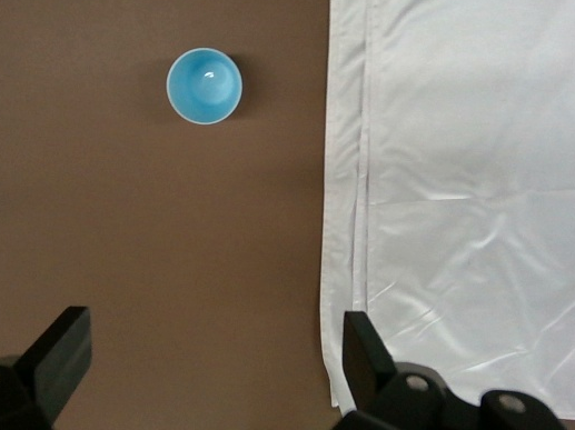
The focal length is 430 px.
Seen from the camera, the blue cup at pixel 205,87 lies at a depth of 20.2 inches.
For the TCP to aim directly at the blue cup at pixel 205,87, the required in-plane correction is 1.5 inches left and 5.0 inches up.
